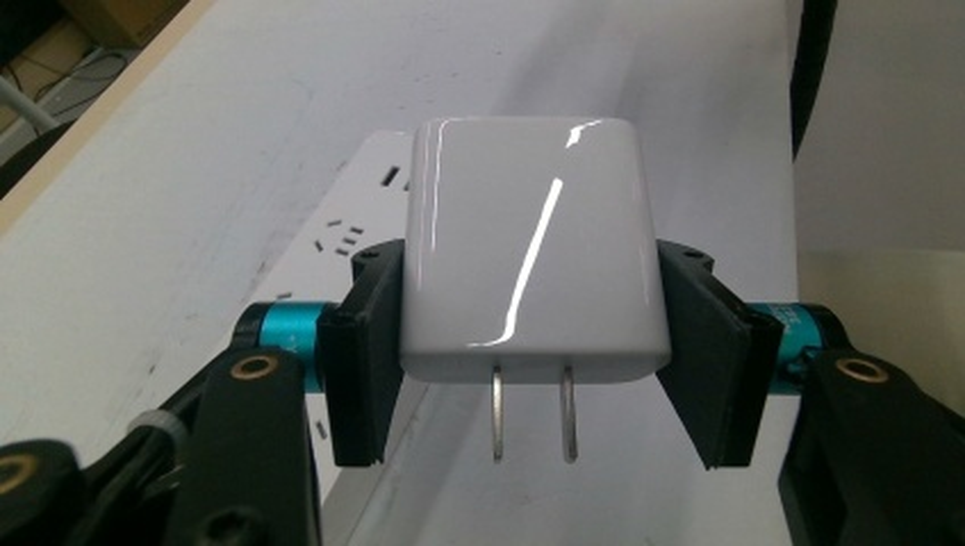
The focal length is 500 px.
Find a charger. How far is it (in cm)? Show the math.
Location: (533, 290)
Edges: (403, 288), (661, 288)
Size in the image = 661 − 403 = 258 px
Actual size ≈ 4.9 cm
Depth = focal length × actual size / size in the image = 500 × 4.9 / 258 = 9.5 cm
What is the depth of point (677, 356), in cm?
9.1
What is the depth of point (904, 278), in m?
0.292
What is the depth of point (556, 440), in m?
0.189
